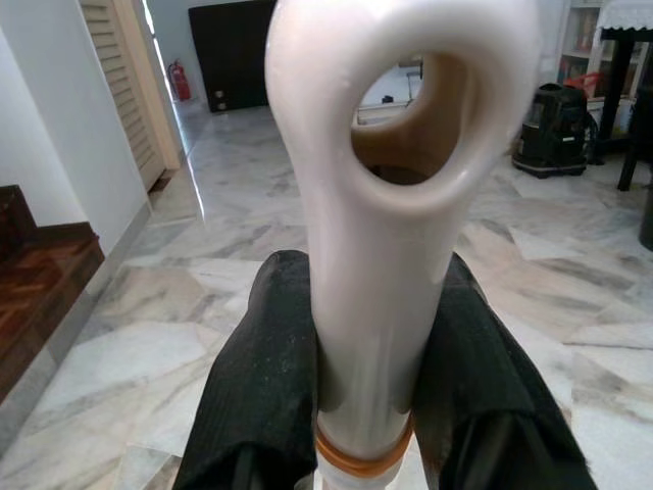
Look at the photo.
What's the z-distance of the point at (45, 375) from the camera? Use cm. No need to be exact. ~113 cm
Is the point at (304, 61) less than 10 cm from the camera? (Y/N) Y
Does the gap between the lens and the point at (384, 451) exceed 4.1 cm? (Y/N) Y
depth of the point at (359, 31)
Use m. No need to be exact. ~0.06 m
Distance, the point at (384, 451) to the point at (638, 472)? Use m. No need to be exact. ~1.03 m
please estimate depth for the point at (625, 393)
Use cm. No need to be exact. ~95 cm
